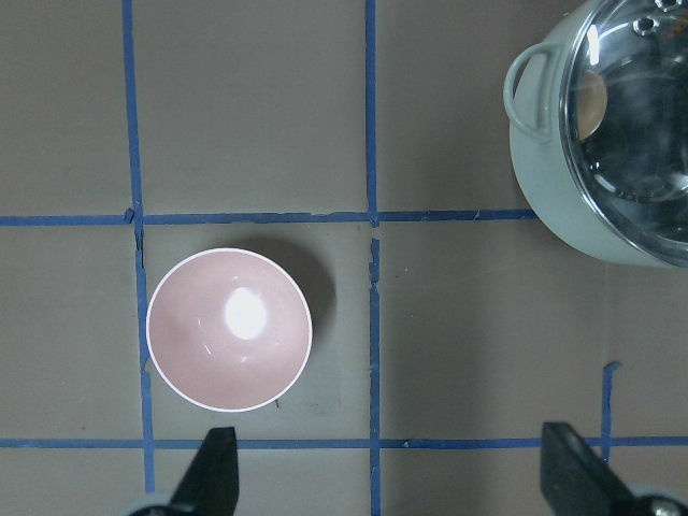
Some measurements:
camera range to the spot at pixel 48,90: 49.5 cm
viewer distance to the spot at pixel 146,485: 52.9 cm
Distance (the spot at pixel 48,90, the spot at pixel 213,384): 33.4 cm
depth at the spot at pixel 213,384: 47.2 cm
the spot at pixel 187,20 camera distance: 48.6 cm
sensor-to-spot at pixel 124,146 distance: 49.8 cm
viewer distance to the spot at pixel 359,163: 49.4 cm
